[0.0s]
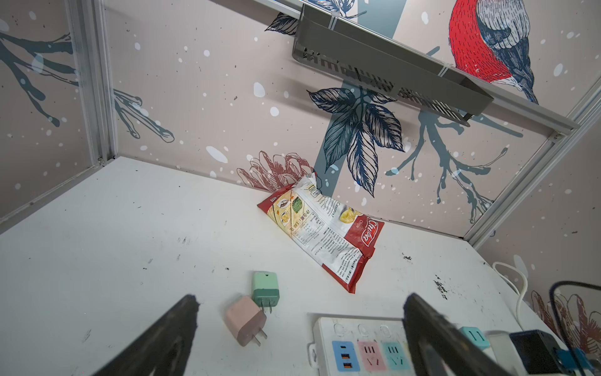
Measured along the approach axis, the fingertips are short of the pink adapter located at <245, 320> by 12.0 centimetres.
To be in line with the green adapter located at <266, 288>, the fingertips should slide 5.0 centimetres to the left.
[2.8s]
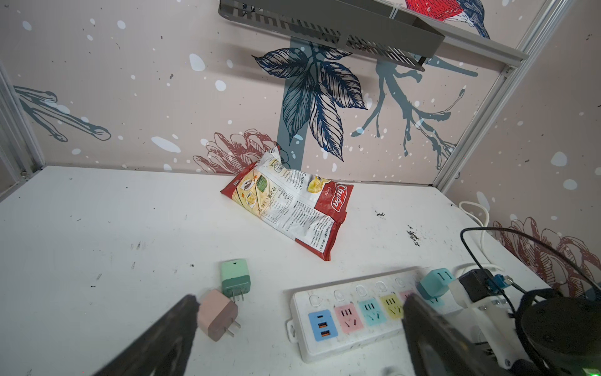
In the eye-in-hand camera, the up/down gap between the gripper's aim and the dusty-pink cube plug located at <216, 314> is 17.9 centimetres down.
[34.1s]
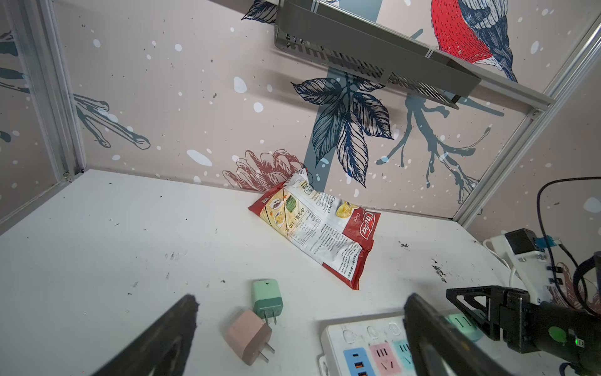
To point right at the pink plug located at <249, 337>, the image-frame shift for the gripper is down.
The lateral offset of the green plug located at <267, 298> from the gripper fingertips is 4.5 centimetres to the left.
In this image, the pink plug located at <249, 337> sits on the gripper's left.
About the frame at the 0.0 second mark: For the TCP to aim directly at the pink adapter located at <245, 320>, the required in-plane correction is 7.2 centimetres to the left and 20.1 centimetres down.
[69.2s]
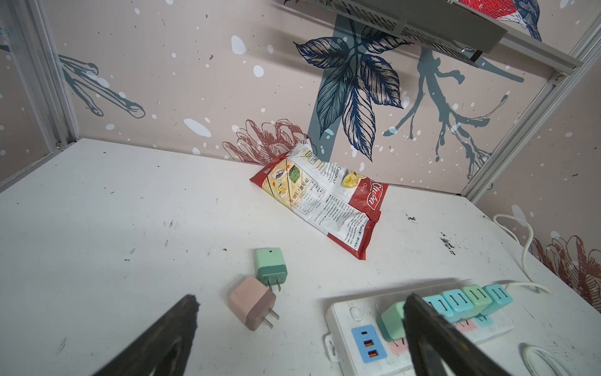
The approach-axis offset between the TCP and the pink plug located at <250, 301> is 10.8 centimetres.
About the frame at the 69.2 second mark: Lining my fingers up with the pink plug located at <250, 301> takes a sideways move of 5.7 centimetres to the left.
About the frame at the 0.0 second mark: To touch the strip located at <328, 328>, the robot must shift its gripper 4.6 centimetres to the right, 23.4 centimetres down and 12.9 centimetres forward.
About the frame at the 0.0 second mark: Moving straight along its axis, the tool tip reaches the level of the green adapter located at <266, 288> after 17.3 centimetres.
